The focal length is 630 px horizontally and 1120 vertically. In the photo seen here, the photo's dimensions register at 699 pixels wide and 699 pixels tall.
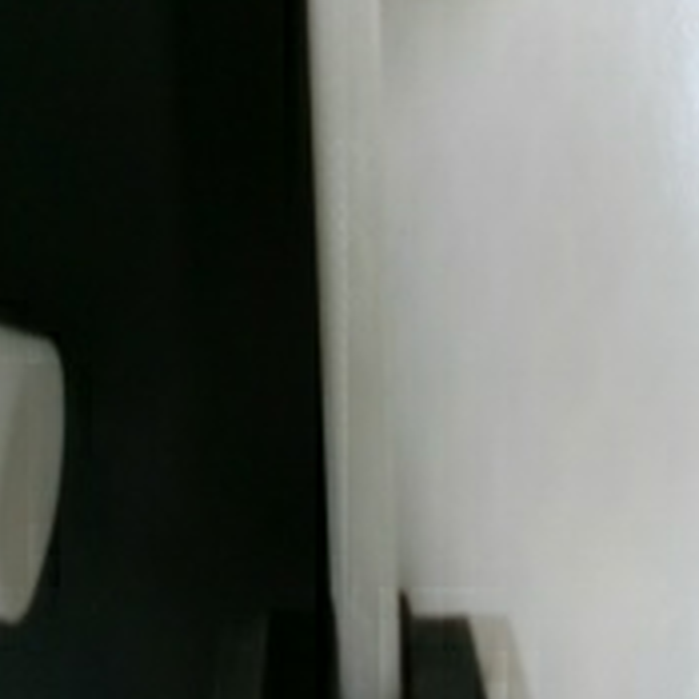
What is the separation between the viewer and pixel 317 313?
10.3 cm

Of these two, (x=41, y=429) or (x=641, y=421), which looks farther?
(x=641, y=421)

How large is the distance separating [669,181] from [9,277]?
0.10 m

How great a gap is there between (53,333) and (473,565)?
0.231 feet

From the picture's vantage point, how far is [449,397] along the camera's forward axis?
0.11m

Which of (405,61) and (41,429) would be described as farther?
(405,61)

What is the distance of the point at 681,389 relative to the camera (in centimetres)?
10.8

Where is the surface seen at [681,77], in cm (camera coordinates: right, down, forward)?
(5.3, -2.5, 10.4)

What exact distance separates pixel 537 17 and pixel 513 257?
0.86 inches

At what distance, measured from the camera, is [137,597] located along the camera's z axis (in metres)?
0.11

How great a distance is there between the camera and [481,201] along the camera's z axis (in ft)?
0.34

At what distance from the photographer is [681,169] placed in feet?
0.34

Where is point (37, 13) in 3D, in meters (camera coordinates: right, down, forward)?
(-0.044, -0.027, 0.087)

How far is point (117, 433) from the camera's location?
9.5 cm

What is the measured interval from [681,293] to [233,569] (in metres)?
0.08

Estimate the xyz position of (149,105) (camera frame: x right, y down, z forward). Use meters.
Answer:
(-0.029, -0.020, 0.089)

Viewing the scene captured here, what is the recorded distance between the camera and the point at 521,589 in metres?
0.11

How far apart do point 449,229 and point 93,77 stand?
2.22 inches

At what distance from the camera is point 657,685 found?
112 millimetres

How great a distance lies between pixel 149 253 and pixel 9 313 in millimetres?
21
